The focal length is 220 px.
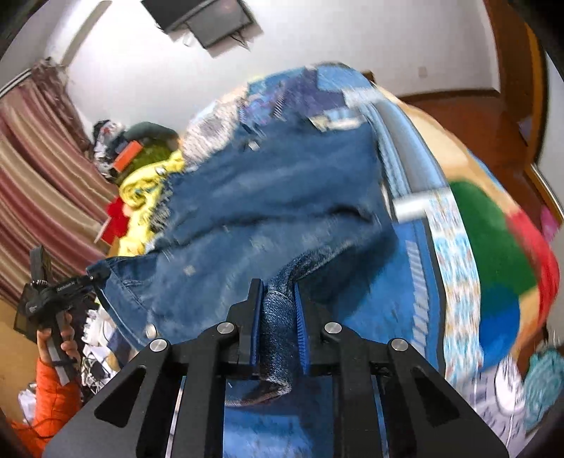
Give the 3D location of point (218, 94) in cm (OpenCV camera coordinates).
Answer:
(-44.4, -108.1, 140.4)

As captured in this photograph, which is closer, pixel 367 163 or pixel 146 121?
pixel 367 163

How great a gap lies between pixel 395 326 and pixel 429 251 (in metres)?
0.087

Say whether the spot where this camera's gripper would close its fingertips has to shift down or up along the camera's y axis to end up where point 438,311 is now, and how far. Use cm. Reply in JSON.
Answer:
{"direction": "down", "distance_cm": 2.9}

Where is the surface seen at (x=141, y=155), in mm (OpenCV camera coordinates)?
(-1090, -639, 1453)

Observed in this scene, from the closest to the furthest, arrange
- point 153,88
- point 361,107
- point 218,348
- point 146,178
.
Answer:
point 218,348
point 361,107
point 146,178
point 153,88

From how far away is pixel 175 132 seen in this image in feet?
5.446

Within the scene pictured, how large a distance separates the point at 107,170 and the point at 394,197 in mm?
2105

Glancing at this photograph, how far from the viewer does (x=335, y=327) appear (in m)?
0.076

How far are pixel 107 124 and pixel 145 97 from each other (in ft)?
1.884

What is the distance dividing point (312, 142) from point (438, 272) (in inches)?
12.08

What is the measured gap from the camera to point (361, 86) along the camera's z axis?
575 mm

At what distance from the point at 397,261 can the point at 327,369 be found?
0.530 feet

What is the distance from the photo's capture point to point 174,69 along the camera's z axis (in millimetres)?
1188

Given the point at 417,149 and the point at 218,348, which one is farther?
the point at 417,149

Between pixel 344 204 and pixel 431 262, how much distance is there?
0.382 ft

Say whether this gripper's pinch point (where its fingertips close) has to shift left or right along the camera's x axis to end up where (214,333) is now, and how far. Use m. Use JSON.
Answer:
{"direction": "left", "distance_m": 0.023}

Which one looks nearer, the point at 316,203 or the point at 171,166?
the point at 316,203

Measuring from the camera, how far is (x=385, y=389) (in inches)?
2.12

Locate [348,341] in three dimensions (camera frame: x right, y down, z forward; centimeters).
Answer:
(2.6, 3.8, 6.7)

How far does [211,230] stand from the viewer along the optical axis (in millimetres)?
348

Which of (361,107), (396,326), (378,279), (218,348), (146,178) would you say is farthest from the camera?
(146,178)

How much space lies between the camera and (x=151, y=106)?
4.696ft

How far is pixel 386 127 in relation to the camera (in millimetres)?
334

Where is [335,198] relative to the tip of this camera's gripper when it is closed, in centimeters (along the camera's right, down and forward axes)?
(7.1, -7.9, 12.3)

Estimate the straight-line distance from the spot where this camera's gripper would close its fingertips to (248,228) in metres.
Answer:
0.190

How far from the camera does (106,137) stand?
1.319 meters
